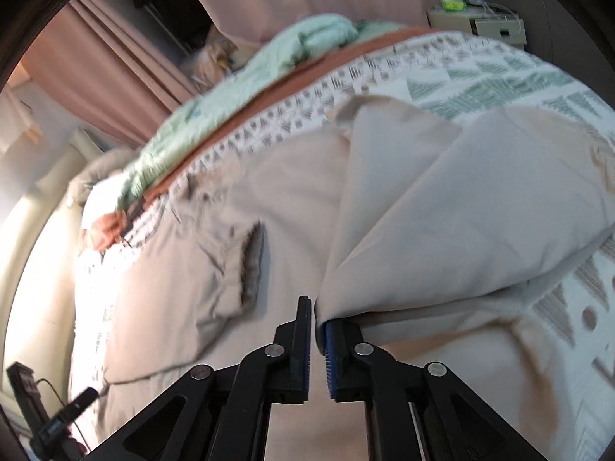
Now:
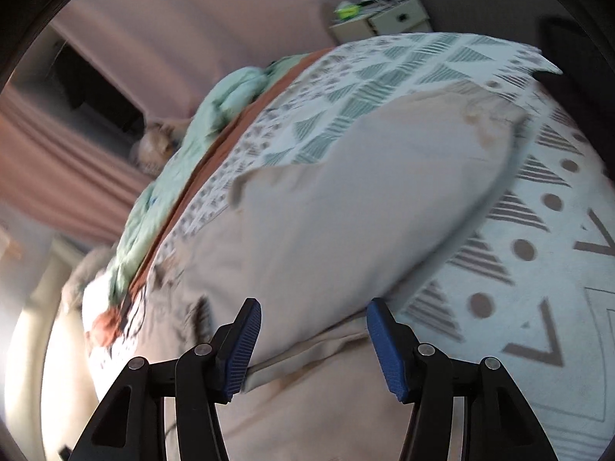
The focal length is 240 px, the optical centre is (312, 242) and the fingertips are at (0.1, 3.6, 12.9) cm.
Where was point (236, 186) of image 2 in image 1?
[351, 106]
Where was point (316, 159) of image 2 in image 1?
[448, 120]
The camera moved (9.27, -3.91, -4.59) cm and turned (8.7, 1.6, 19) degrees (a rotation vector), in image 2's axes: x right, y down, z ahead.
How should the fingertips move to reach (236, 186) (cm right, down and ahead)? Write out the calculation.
In image 1: (351, 106)
Lens distortion: large, but it has little effect on this depth
Without the rotation = (351, 106) rotated by (-8.7, -1.6, -19) degrees = (304, 147)
Parallax in x = 304 - 236 = 68 px
Pixels from centre = 304 - 312 = -8 px
Depth = (focal length * move right - pixels from centre * move ahead) / parallax = (240 * 9.27 - (-8) * (-4.59)) / 68 = (2224.8 - 36.72) / 68 = 2188.08 / 68 = 32.2 cm
Right of the camera: about -10.8 cm
Down from the camera: about -7.9 cm
From the fingertips = (right, down, depth) - fingertips = (-10.8, -7.9, 32.2) - (0.1, 3.6, 12.9) = (-10.9, -11.5, 19.3) cm
Would the fingertips close on that exact spot? no
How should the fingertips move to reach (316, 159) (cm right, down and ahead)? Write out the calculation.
In image 1: (448, 120)
Lens distortion: too large to triangulate
Estimated depth: about 30.6 cm
Right of the camera: about 0.5 cm
Down from the camera: about -11.2 cm
From the fingertips = (right, down, depth) - fingertips = (0.5, -11.2, 30.6) - (0.1, 3.6, 12.9) = (0.4, -14.8, 17.7) cm
Would the fingertips close on that exact spot? no
